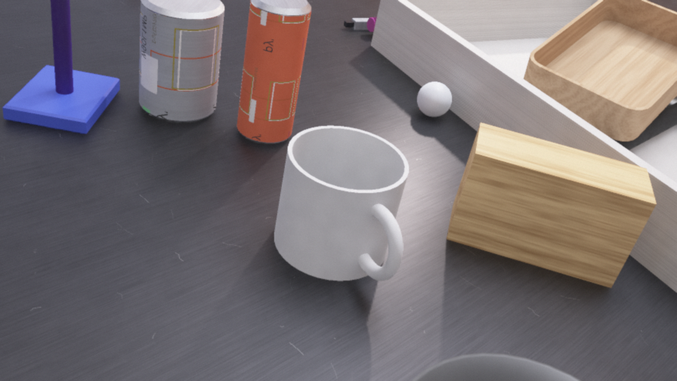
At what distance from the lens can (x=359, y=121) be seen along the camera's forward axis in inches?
28.29

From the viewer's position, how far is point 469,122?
0.76 meters

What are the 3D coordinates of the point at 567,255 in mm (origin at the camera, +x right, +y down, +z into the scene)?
(186, 53, 552)

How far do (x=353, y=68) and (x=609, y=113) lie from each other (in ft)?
0.97

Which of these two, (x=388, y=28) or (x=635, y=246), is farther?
(x=388, y=28)

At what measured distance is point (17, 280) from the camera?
0.45 metres

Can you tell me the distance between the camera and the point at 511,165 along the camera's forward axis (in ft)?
1.72

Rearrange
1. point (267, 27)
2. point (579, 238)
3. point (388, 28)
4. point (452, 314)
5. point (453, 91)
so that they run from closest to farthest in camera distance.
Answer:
point (452, 314), point (579, 238), point (267, 27), point (453, 91), point (388, 28)

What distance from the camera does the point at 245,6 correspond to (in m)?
0.94

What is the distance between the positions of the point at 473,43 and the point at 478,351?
1.961 ft

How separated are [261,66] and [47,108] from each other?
0.629 feet

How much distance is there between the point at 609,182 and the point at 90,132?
441 mm

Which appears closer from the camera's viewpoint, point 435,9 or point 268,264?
point 268,264

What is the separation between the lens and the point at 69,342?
0.41 metres

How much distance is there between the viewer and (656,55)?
2.750 feet

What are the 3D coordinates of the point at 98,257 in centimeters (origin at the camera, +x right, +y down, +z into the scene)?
(-16.9, 4.7, 48.1)

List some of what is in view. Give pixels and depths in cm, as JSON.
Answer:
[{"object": "block", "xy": [550, 205], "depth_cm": 53.3}, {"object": "can", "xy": [180, 58], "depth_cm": 60.8}, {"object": "mug", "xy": [338, 216], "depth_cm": 47.2}]

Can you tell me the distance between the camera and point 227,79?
743 millimetres
